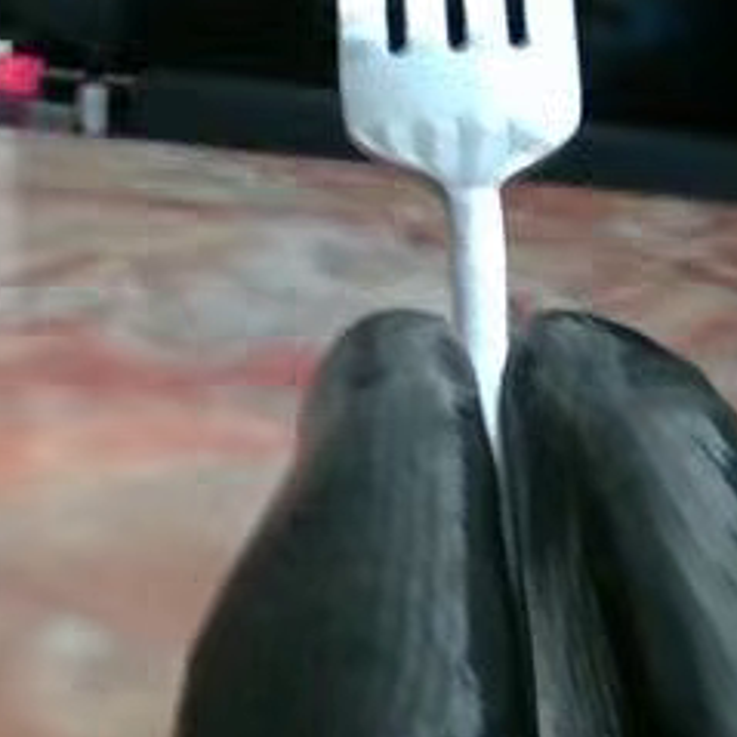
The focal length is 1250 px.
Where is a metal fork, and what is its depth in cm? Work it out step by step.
Position in the image: (470, 112)
Edge pixels: (340, 84), (574, 66)
Size in the image = sqrt((574 - 340)^2 + (84 - 66)^2) = 235 px
Physical size ≈ 2.2 cm
Depth = focal length * physical size / size in the image = 1250 * 2.2 / 235 = 11.7 cm
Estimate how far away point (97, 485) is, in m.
0.37
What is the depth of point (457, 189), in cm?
11.5
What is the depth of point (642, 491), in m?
0.07
